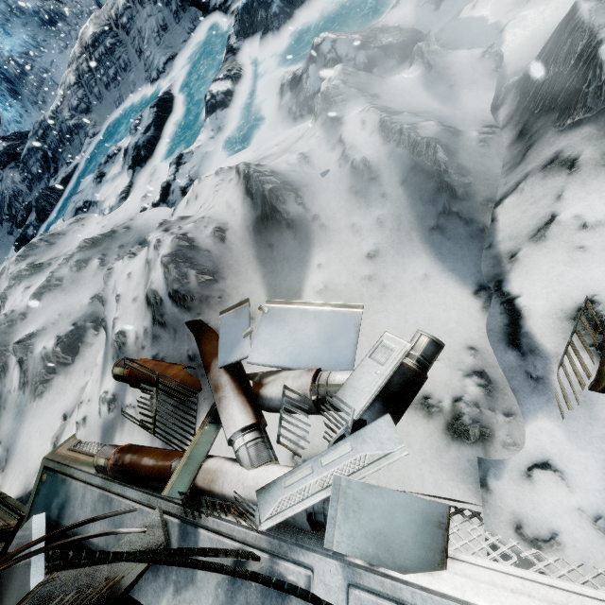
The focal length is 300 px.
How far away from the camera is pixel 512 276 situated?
71.4 inches

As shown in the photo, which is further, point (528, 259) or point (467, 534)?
point (528, 259)

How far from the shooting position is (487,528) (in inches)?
55.5

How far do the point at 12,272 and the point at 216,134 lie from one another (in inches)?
255

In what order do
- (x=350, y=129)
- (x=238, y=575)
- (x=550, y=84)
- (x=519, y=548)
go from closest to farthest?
(x=519, y=548) < (x=238, y=575) < (x=550, y=84) < (x=350, y=129)

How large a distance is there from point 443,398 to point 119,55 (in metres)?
14.8

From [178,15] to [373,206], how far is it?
11312 mm

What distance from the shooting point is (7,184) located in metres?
12.7

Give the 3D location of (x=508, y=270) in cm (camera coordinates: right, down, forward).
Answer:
(126, -19, 185)

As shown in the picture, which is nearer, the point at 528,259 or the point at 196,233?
the point at 528,259

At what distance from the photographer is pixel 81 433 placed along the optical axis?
11.5ft

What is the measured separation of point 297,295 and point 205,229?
1.40m

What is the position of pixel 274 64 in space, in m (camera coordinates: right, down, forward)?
(-0.56, -4.81, 6.12)

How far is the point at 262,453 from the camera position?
201 centimetres

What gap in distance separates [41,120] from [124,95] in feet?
14.2

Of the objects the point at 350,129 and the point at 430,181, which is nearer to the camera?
the point at 430,181

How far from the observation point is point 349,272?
2.47m

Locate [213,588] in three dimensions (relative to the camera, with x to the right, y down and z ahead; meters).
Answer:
(-0.53, 1.69, 1.79)

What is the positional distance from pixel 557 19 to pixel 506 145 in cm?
132

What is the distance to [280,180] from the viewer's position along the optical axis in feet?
9.63

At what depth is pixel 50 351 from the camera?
15.4 feet

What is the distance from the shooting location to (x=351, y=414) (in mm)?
1615

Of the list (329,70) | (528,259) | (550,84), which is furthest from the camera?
(329,70)
